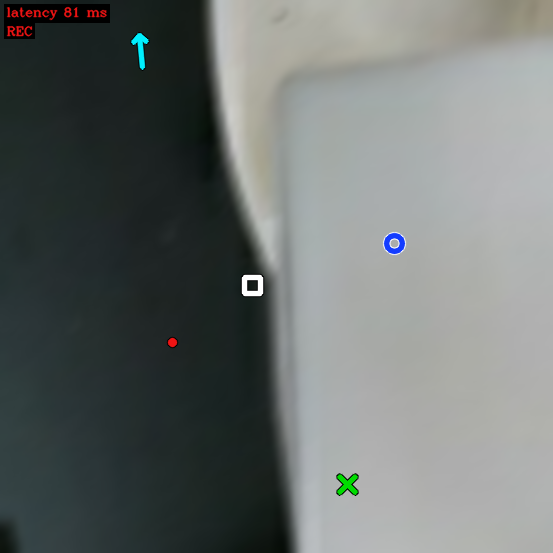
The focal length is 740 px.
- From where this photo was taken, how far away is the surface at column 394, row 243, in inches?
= 3.1
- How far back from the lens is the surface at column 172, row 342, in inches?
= 7.6
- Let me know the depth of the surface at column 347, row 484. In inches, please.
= 3.3
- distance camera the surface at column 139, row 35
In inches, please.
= 7.0
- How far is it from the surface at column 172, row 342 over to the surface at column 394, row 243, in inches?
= 4.9
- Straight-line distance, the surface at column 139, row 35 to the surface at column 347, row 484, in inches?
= 4.4
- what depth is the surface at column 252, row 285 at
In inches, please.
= 7.5
